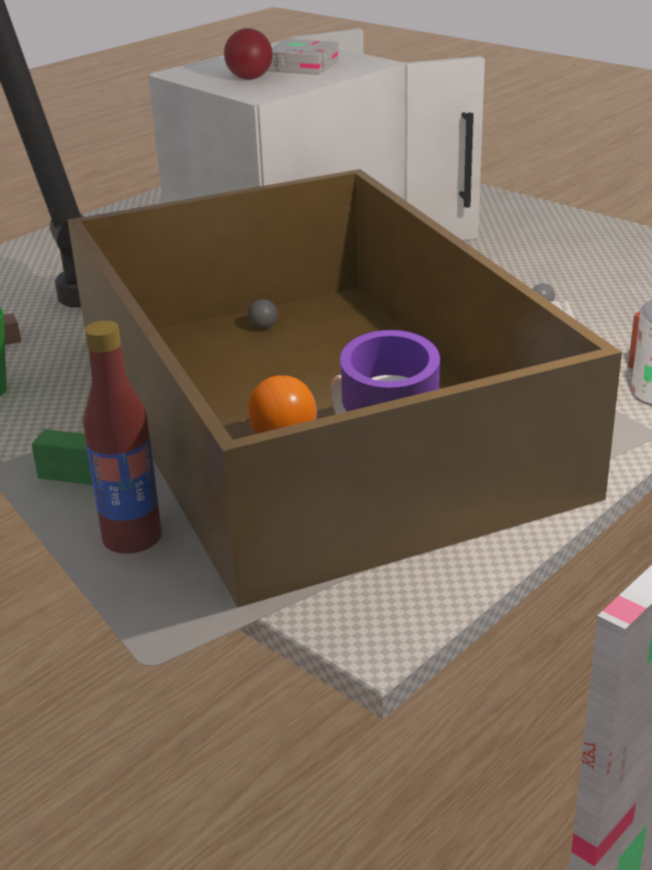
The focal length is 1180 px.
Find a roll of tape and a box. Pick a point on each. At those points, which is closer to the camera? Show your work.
Roll of tape: at (387, 361), depth ≈ 117.9 cm
Box: at (304, 56), depth ≈ 161.5 cm
Compare the depths: 117.9 < 161.5
Answer: roll of tape
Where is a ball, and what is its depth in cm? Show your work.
Position in the image: (262, 314)
Edges: (262, 299), (262, 329)
Size in pixels = 329 - 299 = 30 px
True size ≈ 3.9 cm
Distance = focal length × true size / size in pixels = 1180 × 3.9 / 30 = 153.4 cm
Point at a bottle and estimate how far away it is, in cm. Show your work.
Position in the image: (119, 449)
Edges: (86, 441), (149, 432)
Size in pixels = √((149 - 86)² + (441 - 432)²) = 64 px
True size ≈ 5.9 cm
Distance = focal length × true size / size in pixels = 1180 × 5.9 / 64 = 108.8 cm
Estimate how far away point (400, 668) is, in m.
1.00
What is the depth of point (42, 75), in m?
5.90
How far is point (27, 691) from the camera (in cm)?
213.6
